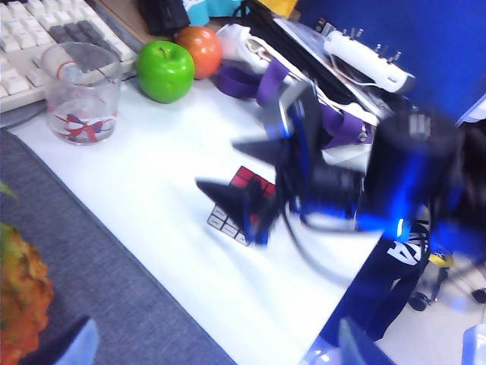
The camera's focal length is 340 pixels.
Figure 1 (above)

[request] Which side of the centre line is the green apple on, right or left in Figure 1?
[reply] Left
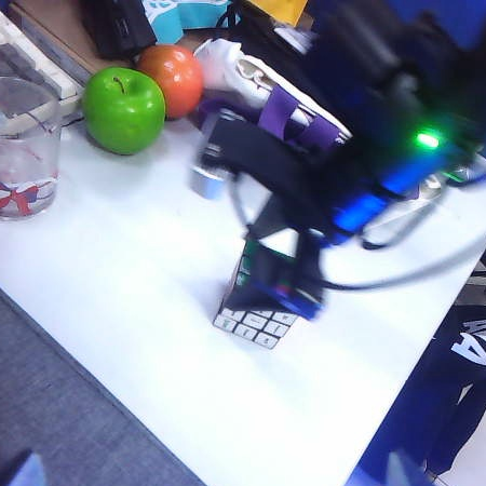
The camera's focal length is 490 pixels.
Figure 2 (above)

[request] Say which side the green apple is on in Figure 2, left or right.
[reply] Left
